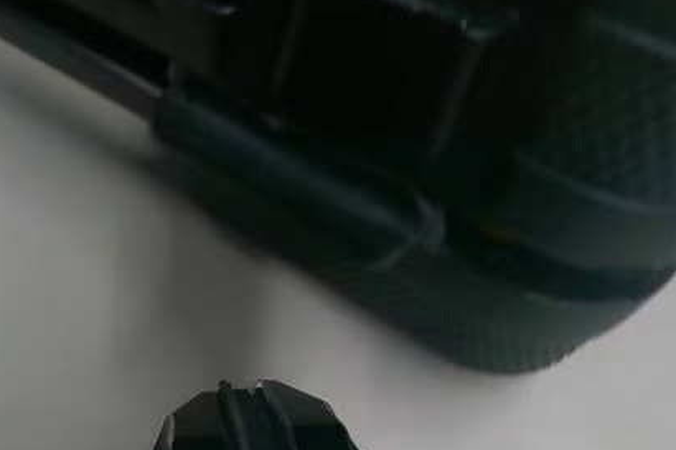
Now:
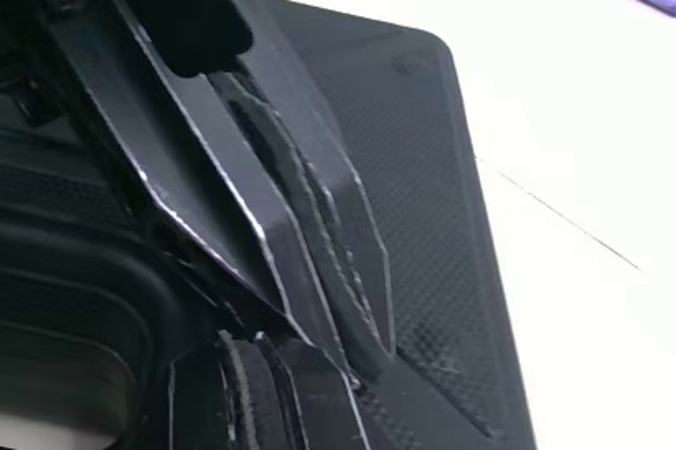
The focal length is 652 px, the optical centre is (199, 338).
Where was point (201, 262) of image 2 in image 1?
moved
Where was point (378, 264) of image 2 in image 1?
moved
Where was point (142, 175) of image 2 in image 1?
moved
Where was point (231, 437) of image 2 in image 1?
on the gripper
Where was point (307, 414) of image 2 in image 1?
on the gripper
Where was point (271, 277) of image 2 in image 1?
moved
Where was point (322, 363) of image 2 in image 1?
on the gripper
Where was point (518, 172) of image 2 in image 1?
out of view
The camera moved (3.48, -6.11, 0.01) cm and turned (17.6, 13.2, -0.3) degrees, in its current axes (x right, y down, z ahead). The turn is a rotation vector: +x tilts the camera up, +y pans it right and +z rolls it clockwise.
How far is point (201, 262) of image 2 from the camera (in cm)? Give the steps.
Same point in image 1: it moved, so can't triangulate
Depth ≈ 9.2 cm
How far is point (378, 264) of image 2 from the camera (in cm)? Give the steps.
Same point in image 1: it moved, so can't triangulate
Depth ≈ 9.7 cm
